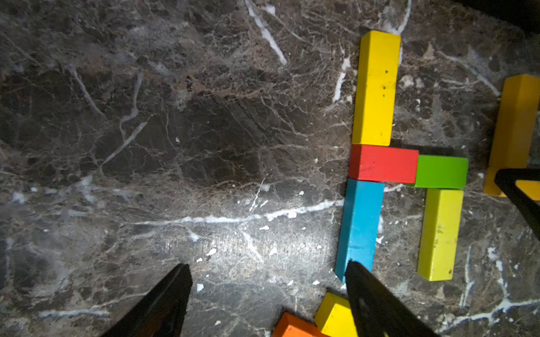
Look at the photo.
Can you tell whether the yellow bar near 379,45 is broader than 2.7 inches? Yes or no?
No
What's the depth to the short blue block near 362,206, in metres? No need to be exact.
0.17 metres or so.
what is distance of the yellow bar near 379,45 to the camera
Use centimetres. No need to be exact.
16 centimetres.
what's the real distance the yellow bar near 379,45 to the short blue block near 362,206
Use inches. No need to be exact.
5 inches or so.
